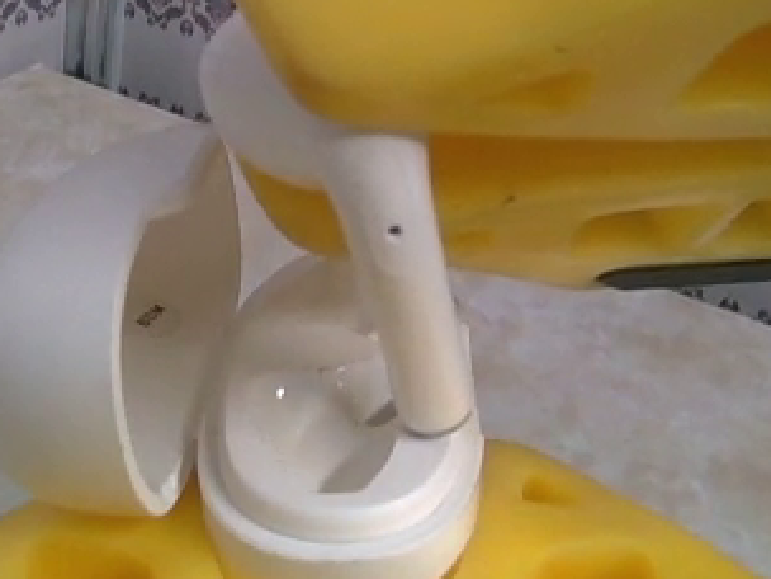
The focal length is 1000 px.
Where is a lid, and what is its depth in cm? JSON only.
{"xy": [102, 306], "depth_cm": 7.3}
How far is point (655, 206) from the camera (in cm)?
7.5
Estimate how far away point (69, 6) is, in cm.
86.9
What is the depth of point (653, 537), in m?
0.077
